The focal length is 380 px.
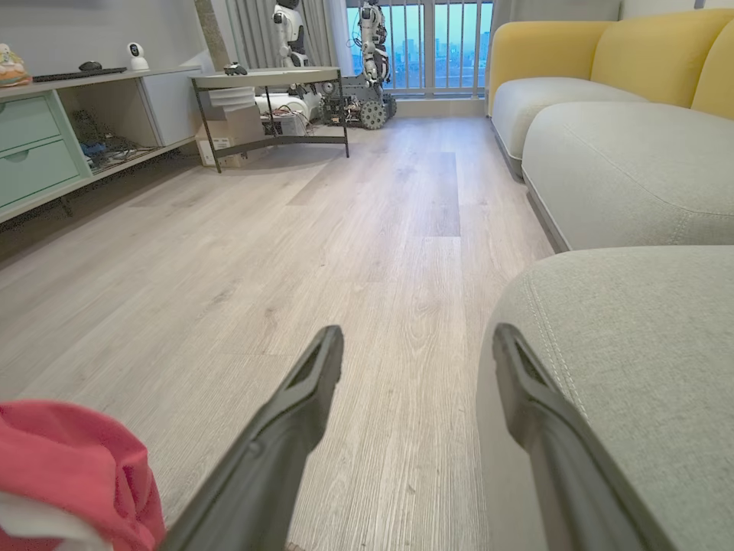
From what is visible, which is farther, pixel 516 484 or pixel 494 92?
pixel 494 92

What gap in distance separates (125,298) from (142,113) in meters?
1.258

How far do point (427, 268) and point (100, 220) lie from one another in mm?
1464

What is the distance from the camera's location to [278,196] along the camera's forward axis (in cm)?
181.6

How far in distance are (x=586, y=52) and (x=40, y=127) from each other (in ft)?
9.213

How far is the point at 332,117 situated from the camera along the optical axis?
3365 mm

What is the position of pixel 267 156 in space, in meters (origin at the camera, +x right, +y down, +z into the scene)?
(-0.618, -0.747, 2.513)

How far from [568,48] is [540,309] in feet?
8.778

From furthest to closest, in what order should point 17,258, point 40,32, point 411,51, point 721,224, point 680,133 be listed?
1. point 411,51
2. point 40,32
3. point 17,258
4. point 680,133
5. point 721,224

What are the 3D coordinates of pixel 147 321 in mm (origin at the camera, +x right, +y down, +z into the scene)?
(-548, 116, 1042)

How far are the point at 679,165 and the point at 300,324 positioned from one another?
2.858ft

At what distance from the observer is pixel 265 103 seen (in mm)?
2575

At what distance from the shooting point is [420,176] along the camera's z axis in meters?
1.919

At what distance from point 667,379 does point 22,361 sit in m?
1.231

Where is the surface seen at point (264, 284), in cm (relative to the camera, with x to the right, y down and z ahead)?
(-28.9, 2.7, 114.4)

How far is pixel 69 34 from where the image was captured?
1.968 m

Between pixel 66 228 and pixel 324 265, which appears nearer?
pixel 324 265

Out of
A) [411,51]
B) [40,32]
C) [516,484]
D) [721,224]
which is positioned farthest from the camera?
[411,51]

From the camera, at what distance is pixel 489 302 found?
0.948 meters

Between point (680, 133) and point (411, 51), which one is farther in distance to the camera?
point (411, 51)

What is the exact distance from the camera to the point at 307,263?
1.231 meters

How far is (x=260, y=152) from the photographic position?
259.9 centimetres

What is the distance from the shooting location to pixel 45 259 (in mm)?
1463
